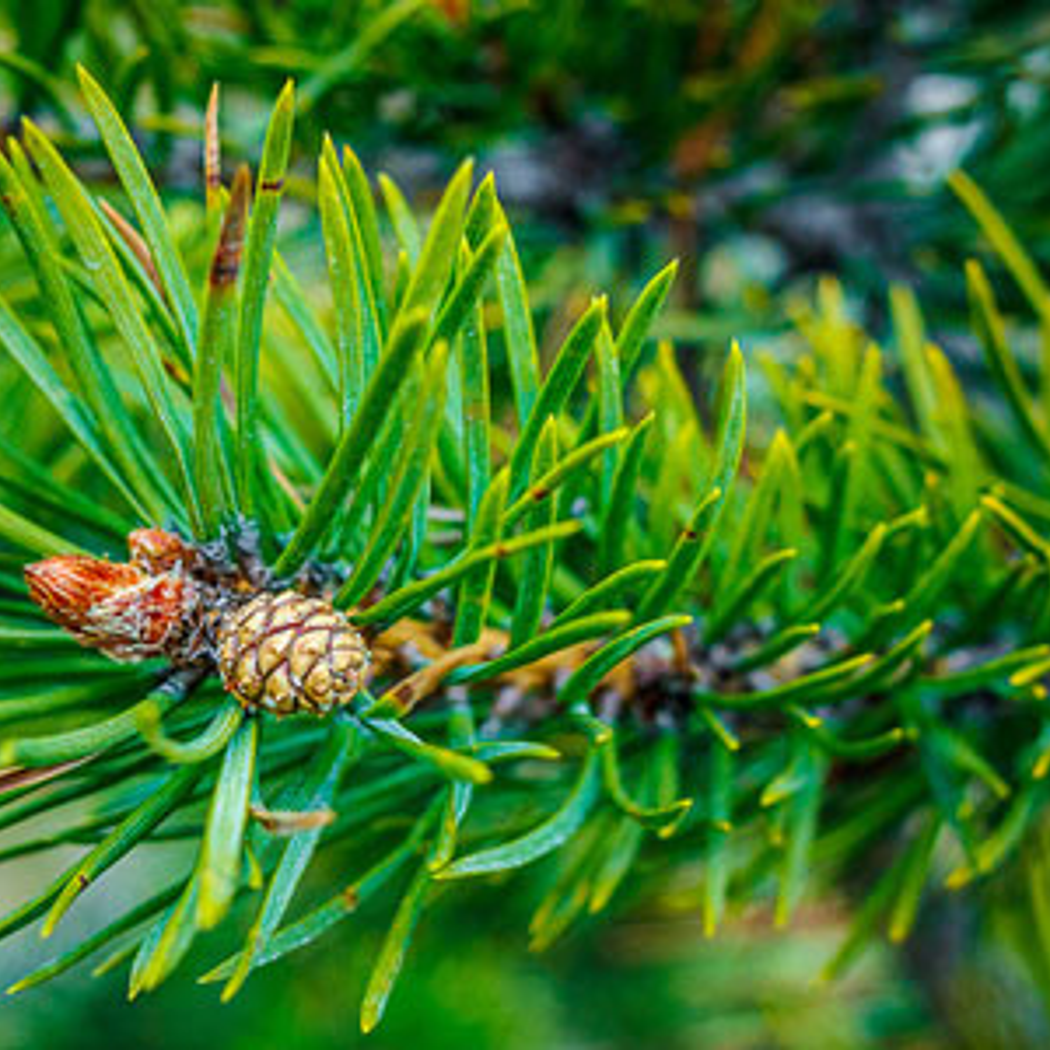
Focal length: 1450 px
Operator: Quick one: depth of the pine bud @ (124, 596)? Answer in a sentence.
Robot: Its depth is about 9.4 cm.
